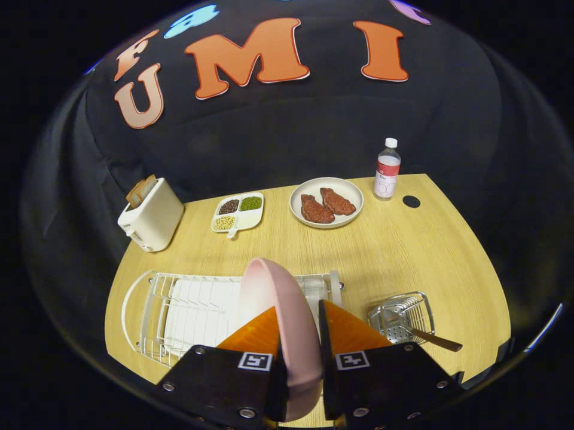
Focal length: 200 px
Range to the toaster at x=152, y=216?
45.7 centimeters.
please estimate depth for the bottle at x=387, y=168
41.9 centimeters.
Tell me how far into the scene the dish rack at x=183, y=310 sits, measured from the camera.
33.7 centimeters.
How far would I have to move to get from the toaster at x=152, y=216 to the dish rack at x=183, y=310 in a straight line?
30.2 centimeters.
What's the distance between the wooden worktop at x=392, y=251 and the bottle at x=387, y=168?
22.6 centimeters.
